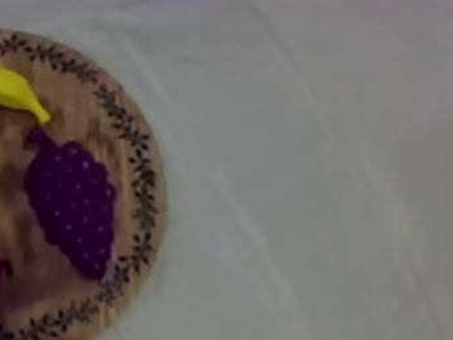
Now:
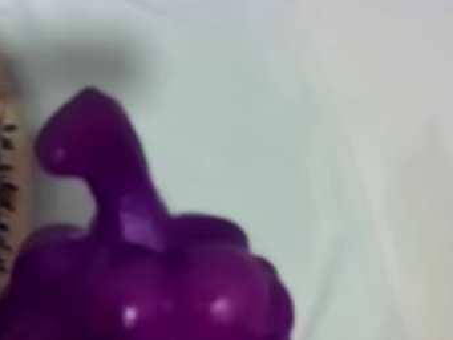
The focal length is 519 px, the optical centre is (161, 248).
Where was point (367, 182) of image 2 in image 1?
[361, 172]
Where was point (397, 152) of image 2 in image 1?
[376, 146]
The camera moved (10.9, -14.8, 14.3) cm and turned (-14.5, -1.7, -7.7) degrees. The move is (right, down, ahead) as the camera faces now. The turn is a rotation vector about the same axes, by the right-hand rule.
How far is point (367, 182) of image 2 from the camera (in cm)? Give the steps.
Same point in image 1: (361, 172)
Lens distortion: too large to triangulate
Depth ≈ 40.4 cm
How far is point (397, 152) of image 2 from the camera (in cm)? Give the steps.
Same point in image 1: (376, 146)
Lens distortion: too large to triangulate
Depth ≈ 38.0 cm
